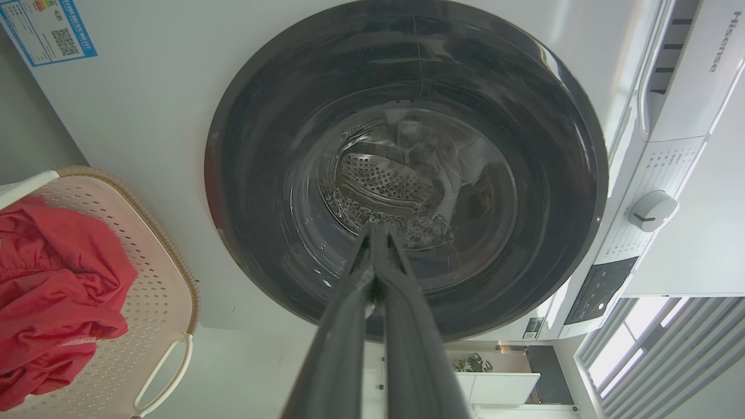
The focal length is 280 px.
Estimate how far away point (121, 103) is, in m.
0.323
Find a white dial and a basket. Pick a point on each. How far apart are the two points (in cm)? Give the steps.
White dial: pixel (651, 211), depth ~ 33.6 cm
Basket: pixel (169, 280), depth ~ 41.6 cm
Offset across the image ~ 65.6 cm
Depth offset = 41.6 - 33.6 = 8.0 cm
Straight-line distance = sqrt(offset across the image**2 + depth offset**2) = sqrt(65.6**2 + 8.0**2) = 66.1 cm
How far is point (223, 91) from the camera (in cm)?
30.0
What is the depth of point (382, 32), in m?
0.234
